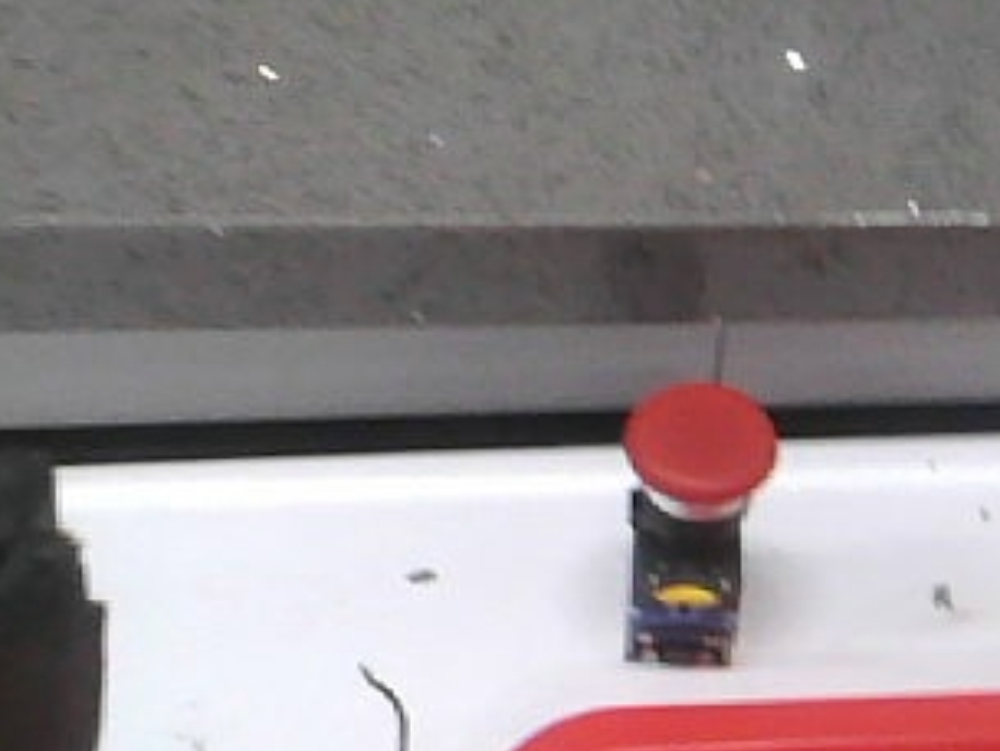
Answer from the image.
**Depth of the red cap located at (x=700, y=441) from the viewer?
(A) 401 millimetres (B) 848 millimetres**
(A)

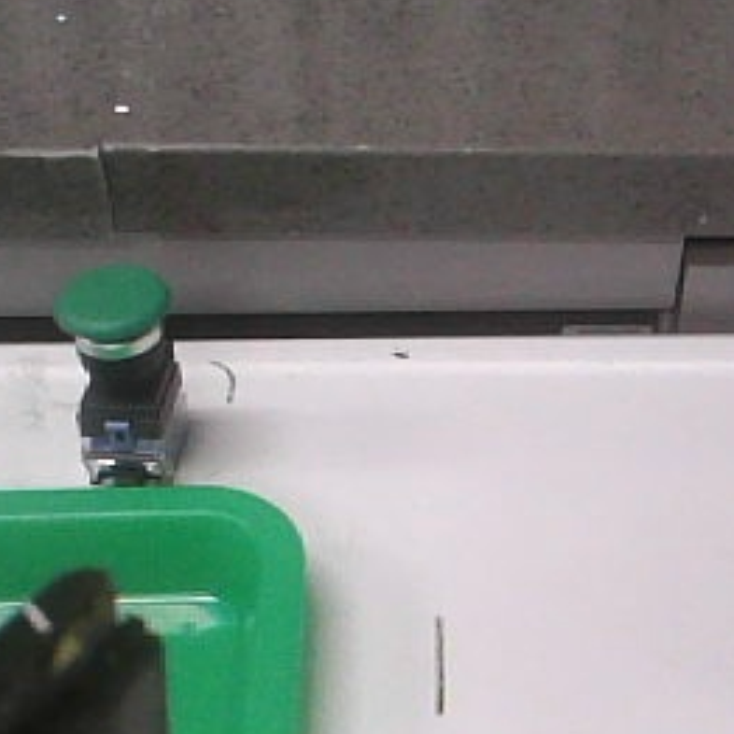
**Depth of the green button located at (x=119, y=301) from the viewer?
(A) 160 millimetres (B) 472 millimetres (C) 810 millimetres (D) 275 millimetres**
(B)

